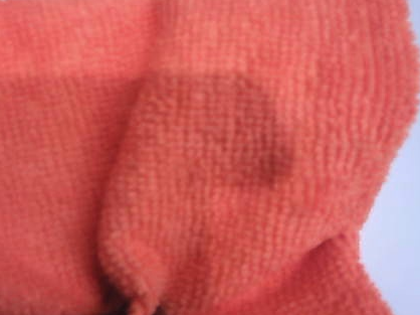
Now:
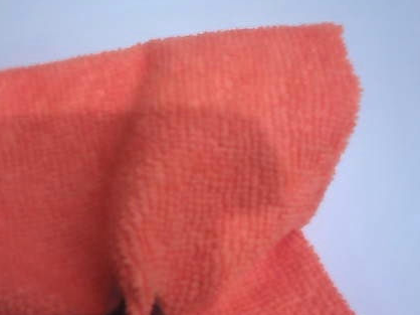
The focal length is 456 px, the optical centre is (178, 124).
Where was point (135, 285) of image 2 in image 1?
moved
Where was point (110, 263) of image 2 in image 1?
moved
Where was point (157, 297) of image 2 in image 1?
moved
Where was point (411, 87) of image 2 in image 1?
out of view
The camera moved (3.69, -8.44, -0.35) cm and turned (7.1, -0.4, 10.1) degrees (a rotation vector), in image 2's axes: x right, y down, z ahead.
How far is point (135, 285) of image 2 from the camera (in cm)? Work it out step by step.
Match in image 1: it moved, so can't triangulate
Estimated depth ≈ 9.2 cm
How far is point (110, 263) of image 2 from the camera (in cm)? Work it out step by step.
Match in image 1: it moved, so can't triangulate
Estimated depth ≈ 9.7 cm
